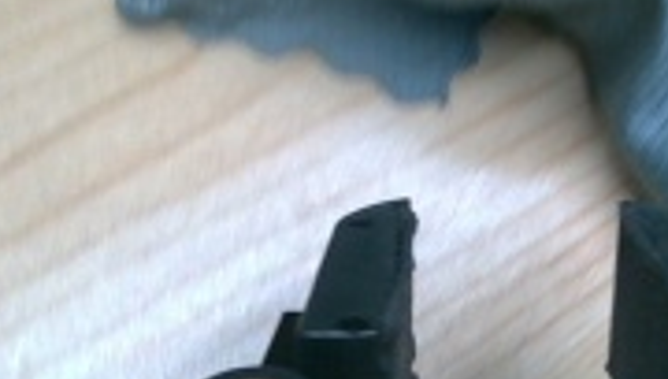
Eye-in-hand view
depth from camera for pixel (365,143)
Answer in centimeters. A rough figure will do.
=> 15 centimeters
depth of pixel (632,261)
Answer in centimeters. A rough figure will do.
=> 9 centimeters
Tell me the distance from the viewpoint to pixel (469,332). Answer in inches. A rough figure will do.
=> 5 inches
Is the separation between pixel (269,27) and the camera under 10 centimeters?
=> No
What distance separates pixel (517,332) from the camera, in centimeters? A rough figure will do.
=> 13 centimeters
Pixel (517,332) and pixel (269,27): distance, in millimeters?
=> 78 millimeters
